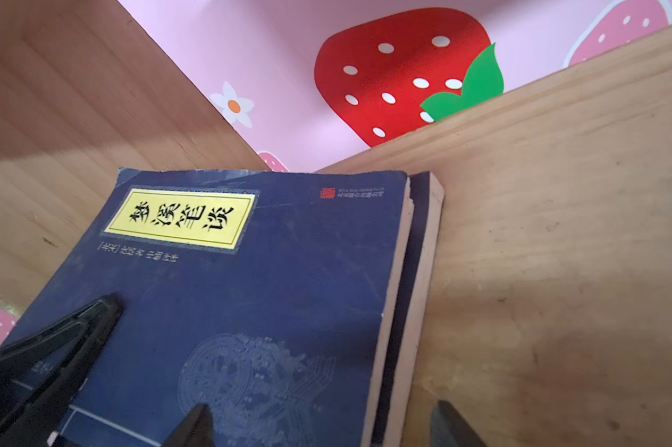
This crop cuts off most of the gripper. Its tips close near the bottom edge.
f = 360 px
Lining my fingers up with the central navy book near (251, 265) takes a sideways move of 3.1 cm to the left.
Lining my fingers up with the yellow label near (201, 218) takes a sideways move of 6.2 cm to the left.
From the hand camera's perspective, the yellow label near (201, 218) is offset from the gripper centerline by 0.3 cm up.
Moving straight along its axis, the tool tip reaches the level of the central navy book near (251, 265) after 7.8 cm.
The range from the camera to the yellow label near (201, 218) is 19.1 cm.
